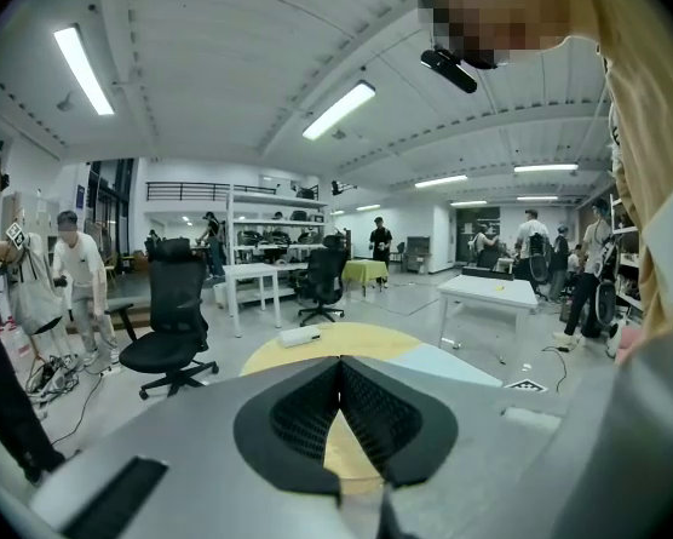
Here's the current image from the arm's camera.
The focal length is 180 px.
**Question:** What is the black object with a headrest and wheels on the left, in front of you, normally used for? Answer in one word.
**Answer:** Sitting

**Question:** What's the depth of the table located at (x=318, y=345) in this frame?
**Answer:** 2.0ft

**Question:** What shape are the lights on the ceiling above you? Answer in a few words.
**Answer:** Long, thin rectangles

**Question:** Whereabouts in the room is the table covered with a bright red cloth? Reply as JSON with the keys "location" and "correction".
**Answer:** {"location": "toward the back of the room", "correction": "The cloth on that table is yellow-green, not red."}

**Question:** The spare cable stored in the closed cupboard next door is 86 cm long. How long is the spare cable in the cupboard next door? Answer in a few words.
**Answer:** 86 cm long

